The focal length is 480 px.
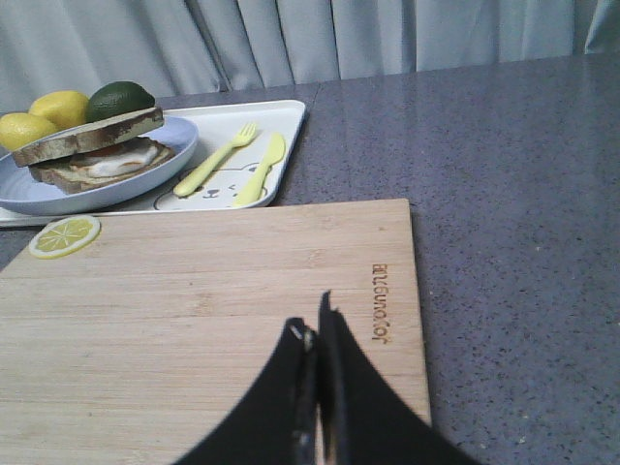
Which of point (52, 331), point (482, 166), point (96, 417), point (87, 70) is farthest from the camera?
point (87, 70)

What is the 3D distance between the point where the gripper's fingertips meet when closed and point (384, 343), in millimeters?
166

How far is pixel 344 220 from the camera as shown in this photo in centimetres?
38.1

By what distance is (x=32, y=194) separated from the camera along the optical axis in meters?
0.532

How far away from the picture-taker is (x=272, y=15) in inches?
27.00

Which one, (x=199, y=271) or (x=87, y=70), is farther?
(x=87, y=70)

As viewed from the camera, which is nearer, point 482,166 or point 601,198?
point 601,198

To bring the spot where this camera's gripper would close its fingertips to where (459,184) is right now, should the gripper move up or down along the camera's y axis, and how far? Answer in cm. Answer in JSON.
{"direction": "up", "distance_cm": 6.5}

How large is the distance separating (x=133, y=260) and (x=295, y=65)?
450mm

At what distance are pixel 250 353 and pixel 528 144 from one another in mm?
354

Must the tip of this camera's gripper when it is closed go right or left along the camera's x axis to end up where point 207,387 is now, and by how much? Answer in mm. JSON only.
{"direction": "left", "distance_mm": 58}

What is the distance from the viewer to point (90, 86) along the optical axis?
78.9 cm

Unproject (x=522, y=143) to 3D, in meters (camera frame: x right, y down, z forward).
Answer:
(0.216, -0.077, 0.480)

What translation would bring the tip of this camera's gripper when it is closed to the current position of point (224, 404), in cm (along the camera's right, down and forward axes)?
(-4.7, 6.6, 14.0)

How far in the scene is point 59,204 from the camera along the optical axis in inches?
17.21

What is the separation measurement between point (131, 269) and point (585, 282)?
321 millimetres

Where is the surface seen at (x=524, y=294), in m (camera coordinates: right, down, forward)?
(0.141, 0.048, 0.311)

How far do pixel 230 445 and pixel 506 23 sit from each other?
2.373 ft

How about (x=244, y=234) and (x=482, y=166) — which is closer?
(x=244, y=234)

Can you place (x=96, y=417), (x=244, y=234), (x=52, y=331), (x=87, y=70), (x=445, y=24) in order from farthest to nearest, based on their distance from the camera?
(x=87, y=70), (x=445, y=24), (x=244, y=234), (x=52, y=331), (x=96, y=417)

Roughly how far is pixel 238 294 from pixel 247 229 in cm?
7.8

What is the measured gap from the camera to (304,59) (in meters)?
0.715

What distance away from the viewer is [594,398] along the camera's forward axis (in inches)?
9.69

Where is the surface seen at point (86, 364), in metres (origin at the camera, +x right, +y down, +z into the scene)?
(-0.135, 0.088, 0.295)

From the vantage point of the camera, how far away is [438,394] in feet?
0.853

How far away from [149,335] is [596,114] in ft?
1.615

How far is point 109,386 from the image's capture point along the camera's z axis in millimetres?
278
